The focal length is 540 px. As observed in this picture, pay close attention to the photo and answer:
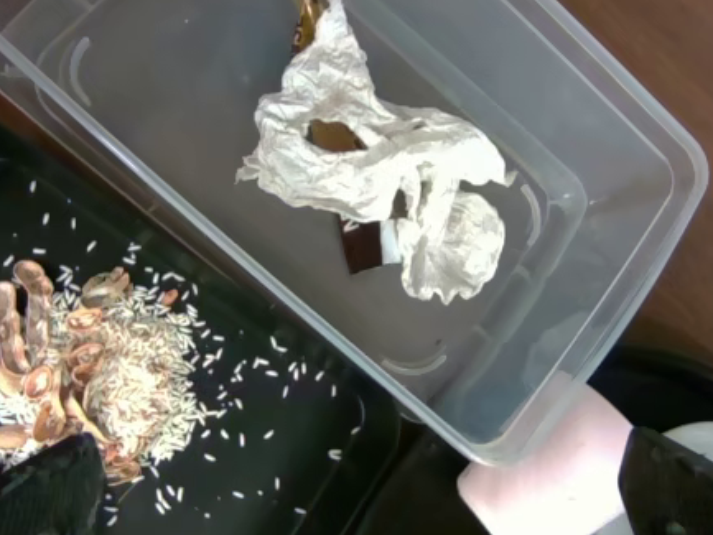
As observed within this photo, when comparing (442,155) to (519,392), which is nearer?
(519,392)

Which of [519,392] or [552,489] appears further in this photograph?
[552,489]

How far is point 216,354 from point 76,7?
0.694ft

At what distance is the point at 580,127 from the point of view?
0.974 feet

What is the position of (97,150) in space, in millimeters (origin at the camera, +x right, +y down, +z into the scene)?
(-141, -64, 294)

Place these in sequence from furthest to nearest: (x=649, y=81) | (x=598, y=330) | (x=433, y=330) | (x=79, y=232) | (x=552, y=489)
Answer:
(x=649, y=81)
(x=433, y=330)
(x=79, y=232)
(x=552, y=489)
(x=598, y=330)

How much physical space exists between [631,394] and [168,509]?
11.26 inches

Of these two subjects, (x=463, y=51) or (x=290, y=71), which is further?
(x=463, y=51)

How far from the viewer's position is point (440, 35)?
1.064 ft

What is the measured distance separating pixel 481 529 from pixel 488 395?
0.10 meters

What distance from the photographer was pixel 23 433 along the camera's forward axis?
26.6 cm

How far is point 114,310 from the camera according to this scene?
28.4 cm

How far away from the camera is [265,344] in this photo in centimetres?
30.0

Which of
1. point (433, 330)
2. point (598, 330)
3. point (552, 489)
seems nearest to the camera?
point (598, 330)

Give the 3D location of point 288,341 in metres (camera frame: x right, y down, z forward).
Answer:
(-0.038, 0.042, 0.303)

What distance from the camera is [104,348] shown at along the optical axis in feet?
0.91

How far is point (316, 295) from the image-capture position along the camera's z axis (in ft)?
1.01

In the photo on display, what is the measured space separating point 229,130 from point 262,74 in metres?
0.04

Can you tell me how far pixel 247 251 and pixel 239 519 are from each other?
0.14 m

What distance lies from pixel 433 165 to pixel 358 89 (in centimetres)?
5.9

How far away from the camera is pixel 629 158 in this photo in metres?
0.28

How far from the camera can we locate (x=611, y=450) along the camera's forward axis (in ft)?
0.87

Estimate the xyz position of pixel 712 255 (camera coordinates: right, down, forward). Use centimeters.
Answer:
(25.5, -0.8, 37.5)
